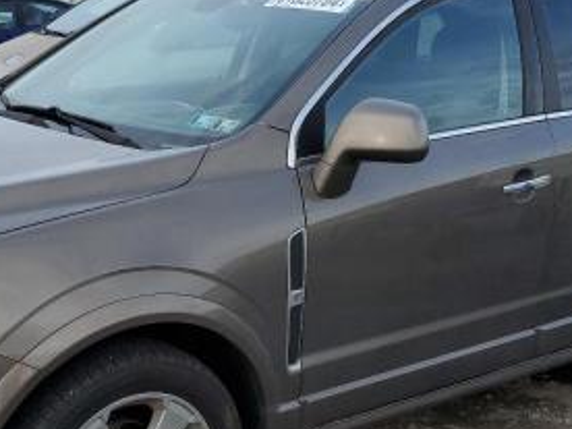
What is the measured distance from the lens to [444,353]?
12.2ft

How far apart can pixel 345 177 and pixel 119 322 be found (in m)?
0.86

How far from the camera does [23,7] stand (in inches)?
593

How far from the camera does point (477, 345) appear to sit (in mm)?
3819

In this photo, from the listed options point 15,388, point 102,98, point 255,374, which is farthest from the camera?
point 102,98

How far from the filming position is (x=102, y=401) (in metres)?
2.78

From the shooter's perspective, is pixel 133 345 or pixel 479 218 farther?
pixel 479 218

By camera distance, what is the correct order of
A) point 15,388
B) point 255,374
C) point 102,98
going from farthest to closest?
point 102,98, point 255,374, point 15,388

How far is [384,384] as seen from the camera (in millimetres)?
3538

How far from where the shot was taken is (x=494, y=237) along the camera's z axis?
3735mm

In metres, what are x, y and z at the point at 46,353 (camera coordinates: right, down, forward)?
(-0.59, 0.34, 2.64)

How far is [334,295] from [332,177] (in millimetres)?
365

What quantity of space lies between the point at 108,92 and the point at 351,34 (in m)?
0.87

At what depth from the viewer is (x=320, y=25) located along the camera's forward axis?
140 inches

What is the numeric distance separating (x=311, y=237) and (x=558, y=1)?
1587mm

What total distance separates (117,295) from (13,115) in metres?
1.23

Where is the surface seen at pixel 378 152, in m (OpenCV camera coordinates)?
(0.26, -0.17, 3.08)

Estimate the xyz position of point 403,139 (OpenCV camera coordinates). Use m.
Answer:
(0.32, -0.21, 3.06)

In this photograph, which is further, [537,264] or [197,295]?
[537,264]

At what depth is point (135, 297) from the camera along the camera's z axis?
2790mm

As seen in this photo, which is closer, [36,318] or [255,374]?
[36,318]

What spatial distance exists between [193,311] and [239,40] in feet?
3.82

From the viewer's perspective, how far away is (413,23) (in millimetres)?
3638
